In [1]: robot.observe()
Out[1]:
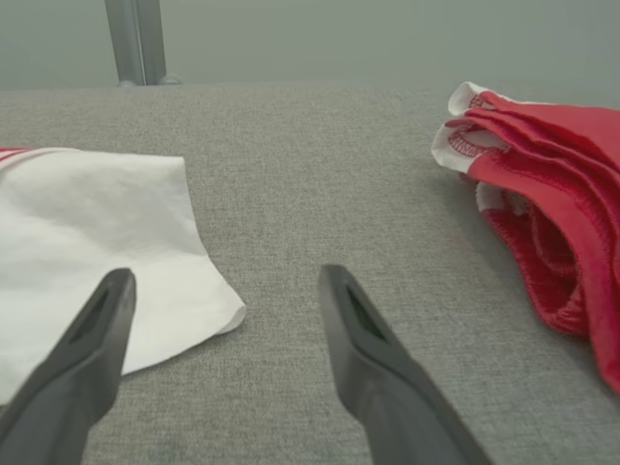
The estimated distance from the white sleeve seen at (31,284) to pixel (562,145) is 20 centimetres.
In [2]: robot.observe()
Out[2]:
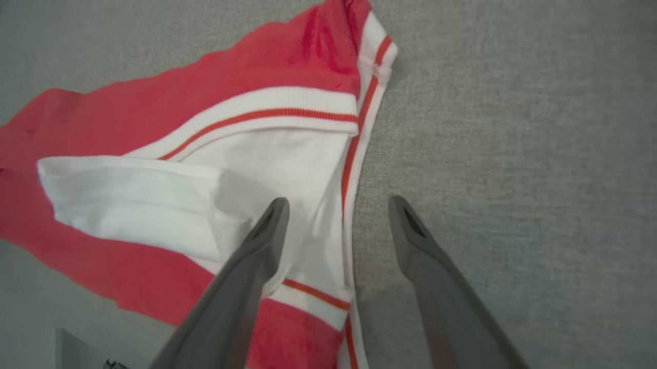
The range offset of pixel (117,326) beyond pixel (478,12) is 9 centimetres.
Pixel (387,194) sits 11 centimetres from the camera.
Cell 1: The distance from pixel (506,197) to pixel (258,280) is 13 centimetres.
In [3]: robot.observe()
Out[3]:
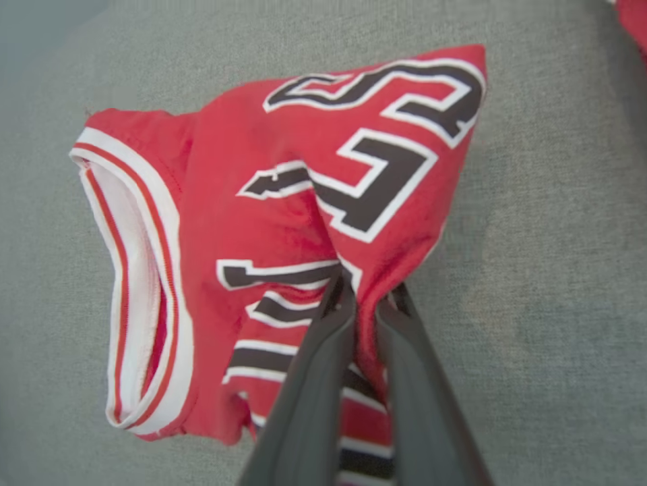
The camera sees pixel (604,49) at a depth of 12 centimetres.
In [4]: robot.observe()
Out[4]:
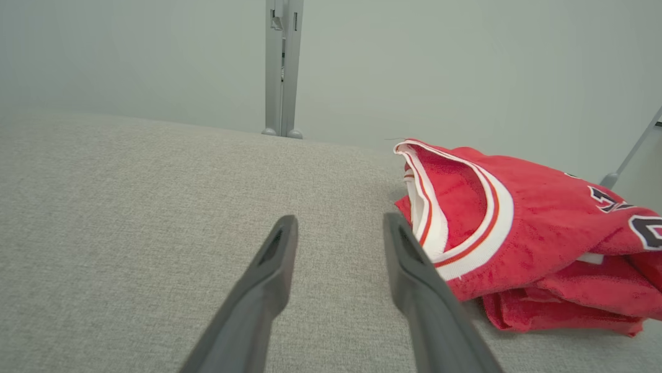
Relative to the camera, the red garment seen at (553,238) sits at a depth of 19 centimetres.
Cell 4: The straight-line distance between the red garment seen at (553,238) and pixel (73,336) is 30 centimetres.
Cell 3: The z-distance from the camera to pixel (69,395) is 24 centimetres.
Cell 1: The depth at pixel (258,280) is 19 centimetres.
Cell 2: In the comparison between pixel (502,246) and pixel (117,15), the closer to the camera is pixel (502,246).
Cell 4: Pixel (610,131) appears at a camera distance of 71 centimetres.
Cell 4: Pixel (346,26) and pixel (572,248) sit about 52 centimetres from each other.
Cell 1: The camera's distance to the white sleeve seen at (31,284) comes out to 15 centimetres.
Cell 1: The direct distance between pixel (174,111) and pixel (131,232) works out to 15 centimetres.
